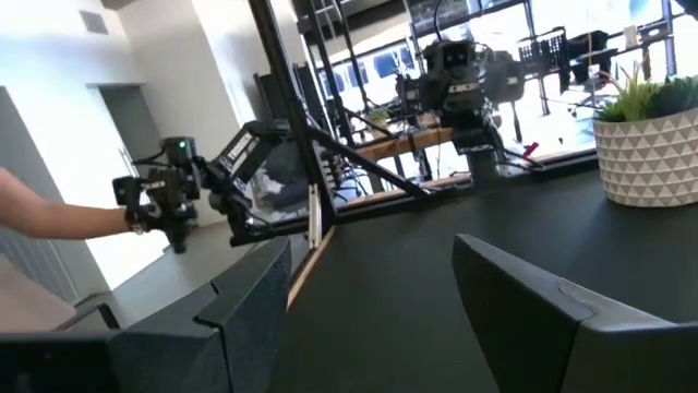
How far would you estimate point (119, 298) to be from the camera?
10.400ft

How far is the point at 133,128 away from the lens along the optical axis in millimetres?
4161

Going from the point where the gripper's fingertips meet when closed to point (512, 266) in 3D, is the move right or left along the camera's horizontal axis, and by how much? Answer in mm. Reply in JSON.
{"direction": "right", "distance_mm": 27}

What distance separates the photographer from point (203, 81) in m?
4.091

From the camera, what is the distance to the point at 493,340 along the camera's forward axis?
85mm

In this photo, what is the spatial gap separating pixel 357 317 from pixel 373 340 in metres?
0.056

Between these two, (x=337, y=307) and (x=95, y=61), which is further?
(x=95, y=61)

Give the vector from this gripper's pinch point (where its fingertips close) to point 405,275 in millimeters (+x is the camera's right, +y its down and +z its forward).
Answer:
(73, 97, 410)

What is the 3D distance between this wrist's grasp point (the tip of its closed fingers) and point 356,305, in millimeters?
396

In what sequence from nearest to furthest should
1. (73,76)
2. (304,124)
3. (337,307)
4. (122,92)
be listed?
1. (337,307)
2. (304,124)
3. (73,76)
4. (122,92)

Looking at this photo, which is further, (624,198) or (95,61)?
(95,61)

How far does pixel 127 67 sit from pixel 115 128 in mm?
806

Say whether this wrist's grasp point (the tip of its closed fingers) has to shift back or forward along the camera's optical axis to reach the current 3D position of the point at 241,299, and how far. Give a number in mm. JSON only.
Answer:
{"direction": "back", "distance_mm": 40}

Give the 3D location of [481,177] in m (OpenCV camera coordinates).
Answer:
(0.282, -0.040, 0.751)

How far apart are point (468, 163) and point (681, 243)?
1.307 feet

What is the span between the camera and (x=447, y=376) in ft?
1.055

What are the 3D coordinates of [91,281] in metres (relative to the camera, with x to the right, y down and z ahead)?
(-2.581, 0.852, 3.539)

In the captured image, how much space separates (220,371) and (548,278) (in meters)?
0.067

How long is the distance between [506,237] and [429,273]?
0.445 ft

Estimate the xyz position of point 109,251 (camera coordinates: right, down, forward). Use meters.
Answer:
(-2.433, 0.565, 3.601)

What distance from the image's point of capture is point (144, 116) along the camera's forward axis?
4324 millimetres

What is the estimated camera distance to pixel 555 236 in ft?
1.626

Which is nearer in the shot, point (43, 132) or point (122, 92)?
point (43, 132)

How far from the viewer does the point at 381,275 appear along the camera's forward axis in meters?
0.540

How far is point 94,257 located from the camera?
3463 mm

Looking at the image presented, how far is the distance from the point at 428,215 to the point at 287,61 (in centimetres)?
43.7

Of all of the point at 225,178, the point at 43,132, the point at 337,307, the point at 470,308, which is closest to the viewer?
the point at 470,308
